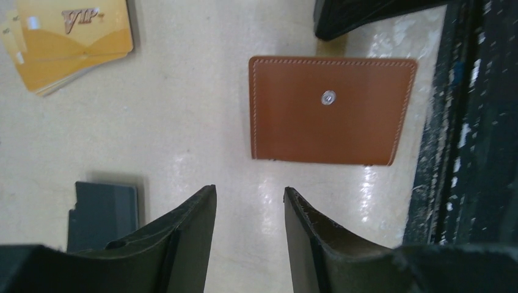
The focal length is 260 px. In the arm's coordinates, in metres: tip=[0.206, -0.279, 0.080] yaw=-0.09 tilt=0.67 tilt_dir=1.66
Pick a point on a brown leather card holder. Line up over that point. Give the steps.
Brown leather card holder: pixel (330, 102)
Going straight down, the gripper lands at: (264, 163)
Gap right in the picture ~ 0.047 m
Gap up in the picture ~ 0.050 m
Picture right, in the arm's axes = (cos(yaw), sin(yaw)) = (cos(-0.09), sin(-0.09)) = (0.996, -0.090)
Picture up, in the arm's axes = (-sin(yaw), cos(yaw)) = (0.090, 0.996)
Move = gap right * picture right + gap up * picture up = 0.047 * (0.996, -0.090) + 0.050 * (0.090, 0.996) = (0.051, 0.046) m
Target = tip + move = (0.206, -0.279) + (0.051, 0.046) = (0.257, -0.233) m
Length of the move = sqrt(0.051**2 + 0.046**2) = 0.069 m
Lined up before moving (within 0.02 m)? 0.069 >= 0.02, so no
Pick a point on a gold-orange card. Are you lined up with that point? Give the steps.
Gold-orange card: pixel (72, 28)
Going straight down, the gripper lands at: (264, 163)
Gap right in the picture ~ -0.144 m
Gap up in the picture ~ 0.102 m
Picture right, in the arm's axes = (cos(yaw), sin(yaw)) = (cos(-0.09), sin(-0.09)) = (0.996, -0.090)
Picture up, in the arm's axes = (-sin(yaw), cos(yaw)) = (0.090, 0.996)
Move = gap right * picture right + gap up * picture up = -0.144 * (0.996, -0.090) + 0.102 * (0.090, 0.996) = (-0.134, 0.115) m
Target = tip + move = (0.206, -0.279) + (-0.134, 0.115) = (0.072, -0.164) m
Length of the move = sqrt((-0.134)**2 + 0.115**2) = 0.177 m
Lined up (within 0.02 m)? 0.177 >= 0.02, so no
